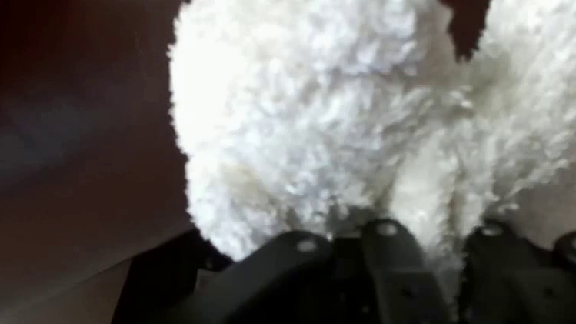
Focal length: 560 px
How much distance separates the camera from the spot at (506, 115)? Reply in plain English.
The z-distance from the camera to the spot at (506, 115) is 132 millimetres.
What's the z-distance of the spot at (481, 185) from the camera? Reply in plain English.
In camera coordinates, the spot at (481, 185) has a depth of 131 millimetres.
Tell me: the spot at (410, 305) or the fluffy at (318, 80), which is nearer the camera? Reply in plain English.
Of the two, the spot at (410, 305) and the fluffy at (318, 80), the one nearest the camera is the spot at (410, 305).
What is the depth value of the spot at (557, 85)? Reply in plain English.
From where the picture was taken, the spot at (557, 85) is about 129 millimetres away.
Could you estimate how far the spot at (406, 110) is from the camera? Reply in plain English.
The spot at (406, 110) has a depth from the camera of 125 millimetres.
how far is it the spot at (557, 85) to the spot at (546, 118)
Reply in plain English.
The actual distance between the spot at (557, 85) and the spot at (546, 118) is close to 8 millimetres.
